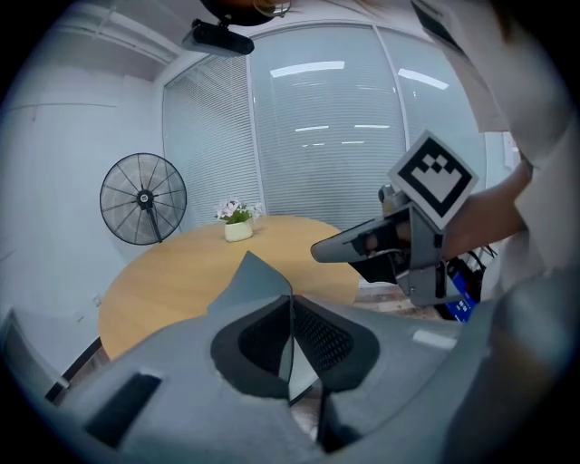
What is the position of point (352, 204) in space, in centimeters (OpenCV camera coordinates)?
(46.0, -18.5, 95.5)

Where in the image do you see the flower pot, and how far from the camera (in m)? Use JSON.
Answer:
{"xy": [238, 230], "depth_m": 0.563}

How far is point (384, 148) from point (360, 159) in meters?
0.212

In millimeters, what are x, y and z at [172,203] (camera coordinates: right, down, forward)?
(-1076, -238, 1023)

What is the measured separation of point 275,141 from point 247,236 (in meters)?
0.742

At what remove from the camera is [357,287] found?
10.53 inches

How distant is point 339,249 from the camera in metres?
0.153

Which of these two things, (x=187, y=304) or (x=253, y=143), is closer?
(x=187, y=304)

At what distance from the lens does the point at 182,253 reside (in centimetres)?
49.6

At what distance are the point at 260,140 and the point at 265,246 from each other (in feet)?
2.784

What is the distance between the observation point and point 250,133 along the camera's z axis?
35.18 inches

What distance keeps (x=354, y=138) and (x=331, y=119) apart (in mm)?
211

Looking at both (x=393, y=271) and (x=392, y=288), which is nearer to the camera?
(x=393, y=271)

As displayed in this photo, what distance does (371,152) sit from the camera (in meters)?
0.808

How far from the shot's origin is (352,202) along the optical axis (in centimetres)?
95.1

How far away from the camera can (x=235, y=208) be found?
536 mm

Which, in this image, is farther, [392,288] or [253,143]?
[392,288]

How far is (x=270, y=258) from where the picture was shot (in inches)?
16.42
